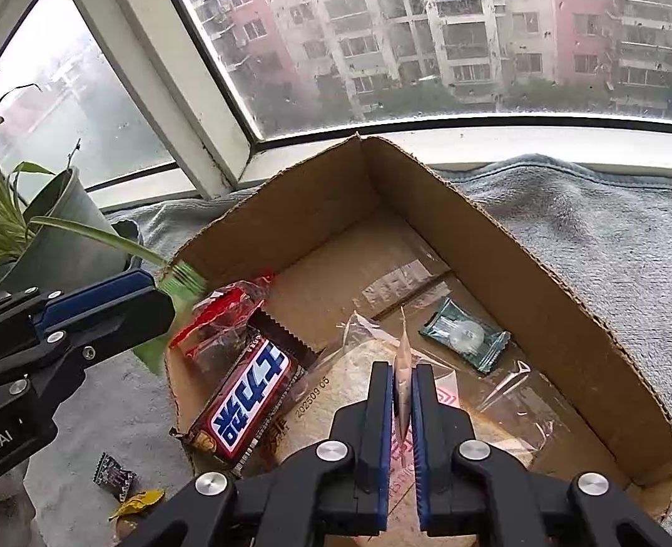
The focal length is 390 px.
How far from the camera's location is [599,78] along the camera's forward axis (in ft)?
0.663

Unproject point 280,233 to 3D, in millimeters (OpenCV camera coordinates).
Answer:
(-38, -27, 262)

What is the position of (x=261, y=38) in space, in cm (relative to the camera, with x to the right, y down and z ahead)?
(-6.6, -18.5, 26.5)

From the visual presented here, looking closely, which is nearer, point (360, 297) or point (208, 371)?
point (208, 371)

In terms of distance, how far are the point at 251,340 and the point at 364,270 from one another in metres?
0.097

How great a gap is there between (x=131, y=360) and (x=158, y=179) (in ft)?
0.762

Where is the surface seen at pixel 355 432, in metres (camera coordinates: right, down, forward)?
(0.004, 0.037, 0.085)

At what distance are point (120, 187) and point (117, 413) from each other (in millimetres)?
331

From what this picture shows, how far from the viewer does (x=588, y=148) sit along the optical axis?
22.6 cm

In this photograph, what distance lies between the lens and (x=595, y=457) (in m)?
0.133

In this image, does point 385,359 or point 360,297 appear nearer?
point 385,359

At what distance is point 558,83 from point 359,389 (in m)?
0.246

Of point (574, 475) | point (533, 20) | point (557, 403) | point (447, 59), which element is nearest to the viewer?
point (574, 475)

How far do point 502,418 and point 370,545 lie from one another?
0.087 meters

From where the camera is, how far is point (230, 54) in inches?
11.18

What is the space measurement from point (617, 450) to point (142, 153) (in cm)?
52.0

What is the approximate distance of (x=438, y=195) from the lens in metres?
0.198

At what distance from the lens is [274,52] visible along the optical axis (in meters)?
0.274

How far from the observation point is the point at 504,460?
68mm

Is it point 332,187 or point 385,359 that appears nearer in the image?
point 385,359

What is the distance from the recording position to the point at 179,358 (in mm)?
194

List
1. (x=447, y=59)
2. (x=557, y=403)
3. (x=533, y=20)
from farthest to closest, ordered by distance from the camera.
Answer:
(x=447, y=59), (x=533, y=20), (x=557, y=403)

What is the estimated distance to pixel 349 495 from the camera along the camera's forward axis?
0.224ft
